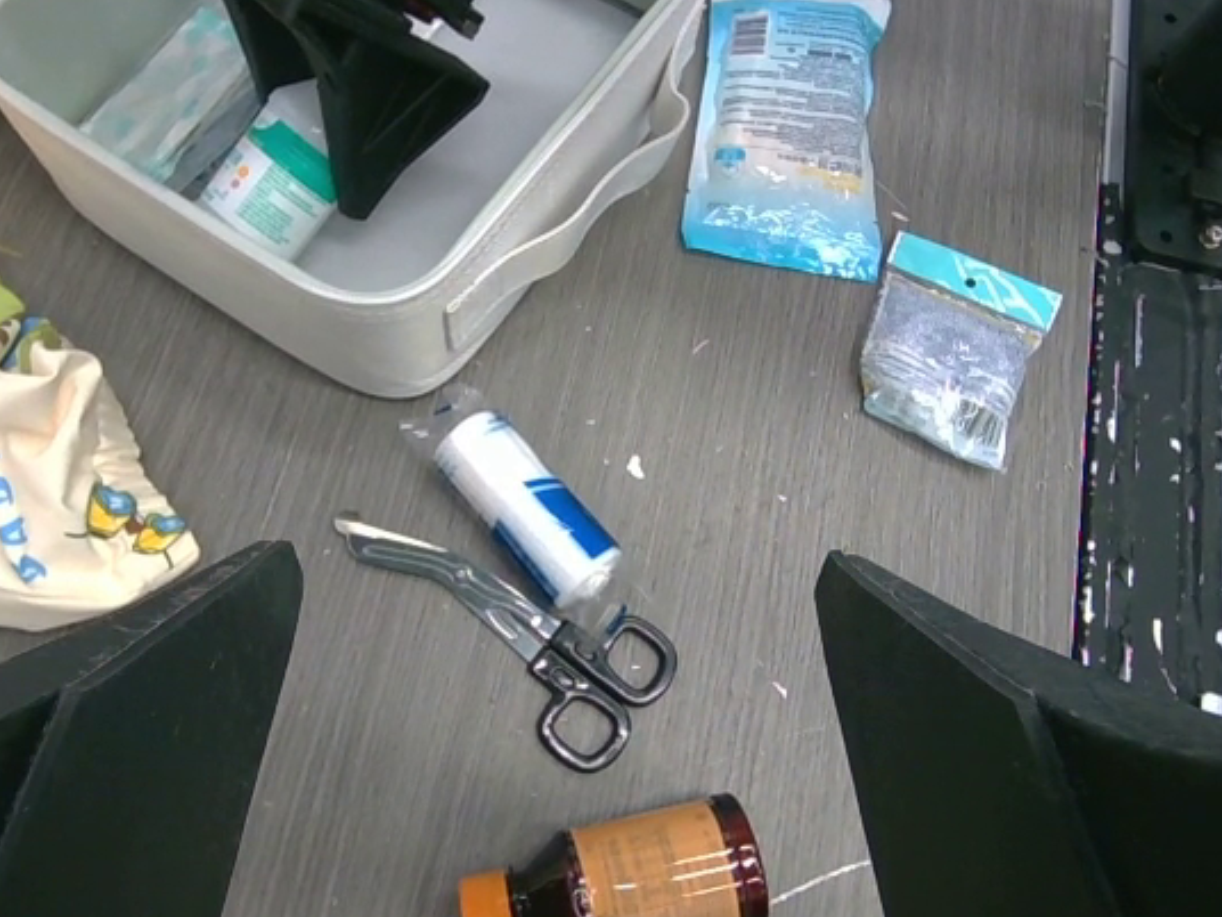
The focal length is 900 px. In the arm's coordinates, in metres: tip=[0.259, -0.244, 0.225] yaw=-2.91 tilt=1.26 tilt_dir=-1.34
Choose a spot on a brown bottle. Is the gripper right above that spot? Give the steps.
Brown bottle: pixel (655, 881)
Where the gripper would land: (550, 705)
Error right in the image ~ 0.034 m
Error up in the image ~ -0.059 m
Image right, in the arm's axes = (cos(yaw), sin(yaw)) = (cos(-2.91), sin(-2.91)) = (-0.973, -0.230)
Image up, in the arm's axes = (-sin(yaw), cos(yaw)) = (0.230, -0.973)
Move = error right * image right + error up * image up = 0.034 * (-0.973, -0.230) + (-0.059) * (0.230, -0.973) = (-0.047, 0.050) m
Target = tip + move = (0.259, -0.244) + (-0.047, 0.050) = (0.212, -0.194) m
Length of the move = sqrt((-0.047)**2 + 0.050**2) = 0.069 m
Lined up (within 0.02 m)? 0.069 >= 0.02, so no
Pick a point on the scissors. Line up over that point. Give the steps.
Scissors: pixel (559, 653)
Where the gripper would land: (550, 705)
Error right in the image ~ 0.004 m
Error up in the image ~ 0.020 m
Image right, in the arm's axes = (cos(yaw), sin(yaw)) = (cos(-2.91), sin(-2.91)) = (-0.973, -0.230)
Image up, in the arm's axes = (-sin(yaw), cos(yaw)) = (0.230, -0.973)
Move = error right * image right + error up * image up = 0.004 * (-0.973, -0.230) + 0.020 * (0.230, -0.973) = (0.001, -0.020) m
Target = tip + move = (0.259, -0.244) + (0.001, -0.020) = (0.260, -0.264) m
Length of the move = sqrt(0.001**2 + (-0.020)**2) = 0.02002 m
Lined up already (within 0.02 m)? 0.02002 >= 0.02, so no
